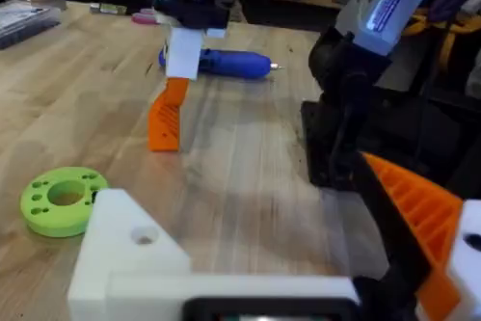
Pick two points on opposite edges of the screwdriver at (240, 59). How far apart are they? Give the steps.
Actual span ≈ 4.5 cm
Endpoints: (238, 76), (242, 51)
Apparent span = √((242 − 238)² + (76 − 51)²) = 25 px
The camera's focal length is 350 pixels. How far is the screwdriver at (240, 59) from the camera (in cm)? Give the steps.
Distance = focal length × actual span ÷ apparent span = 350 × 4.5 ÷ 25 = 63.0 cm
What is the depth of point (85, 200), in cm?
35.7
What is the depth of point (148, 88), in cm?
60.0
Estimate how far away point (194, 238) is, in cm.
35.4
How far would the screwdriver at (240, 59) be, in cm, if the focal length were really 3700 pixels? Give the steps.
Distance = focal length × actual span ÷ apparent span = 3700 × 4.5 ÷ 25 = 666.0 cm
